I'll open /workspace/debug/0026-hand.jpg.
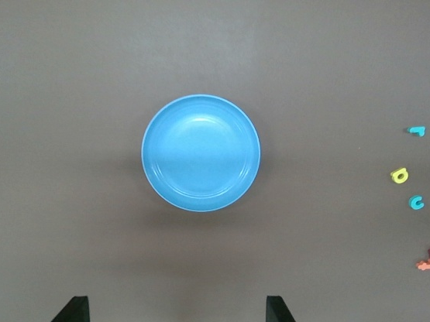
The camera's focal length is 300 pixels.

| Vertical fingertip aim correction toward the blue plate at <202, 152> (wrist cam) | up |
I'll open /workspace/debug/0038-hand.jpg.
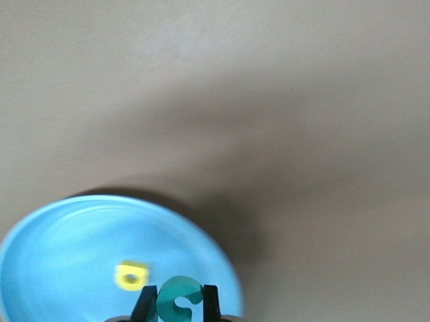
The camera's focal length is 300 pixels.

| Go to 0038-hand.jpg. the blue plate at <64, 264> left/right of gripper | left |
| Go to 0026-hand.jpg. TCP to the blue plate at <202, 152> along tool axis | 35.9 cm |
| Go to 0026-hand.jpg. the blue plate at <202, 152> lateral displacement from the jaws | 1.7 cm right |
